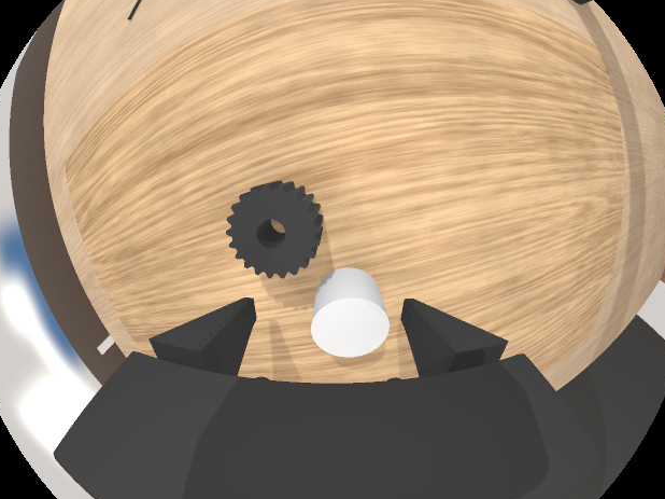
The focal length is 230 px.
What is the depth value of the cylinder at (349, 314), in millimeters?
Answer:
Approximately 94 mm
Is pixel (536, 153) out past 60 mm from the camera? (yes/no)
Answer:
Yes
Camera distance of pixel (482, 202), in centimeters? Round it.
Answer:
Approximately 10 cm
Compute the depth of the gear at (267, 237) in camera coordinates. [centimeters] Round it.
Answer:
Approximately 10 cm
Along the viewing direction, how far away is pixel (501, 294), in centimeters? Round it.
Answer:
Approximately 12 cm
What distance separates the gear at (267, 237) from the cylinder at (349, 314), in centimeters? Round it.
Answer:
Approximately 5 cm
